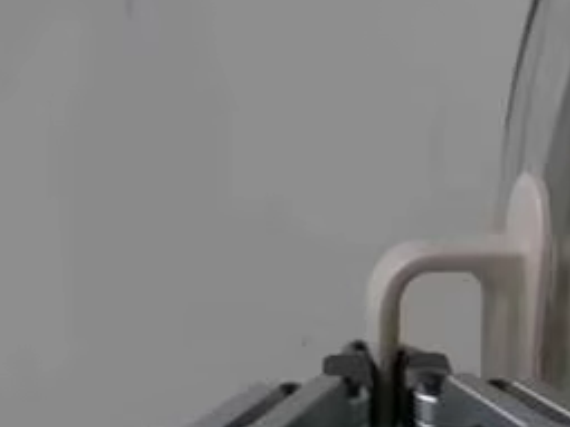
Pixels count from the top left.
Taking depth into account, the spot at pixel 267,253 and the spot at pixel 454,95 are 16.4 cm apart.
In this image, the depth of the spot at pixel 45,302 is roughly 49.8 cm.
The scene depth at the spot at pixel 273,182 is 48.6 cm.
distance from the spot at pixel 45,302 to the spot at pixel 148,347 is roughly 7.3 cm
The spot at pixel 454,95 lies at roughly 47.9 cm from the camera.
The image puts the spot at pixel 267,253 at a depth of 49.6 cm.
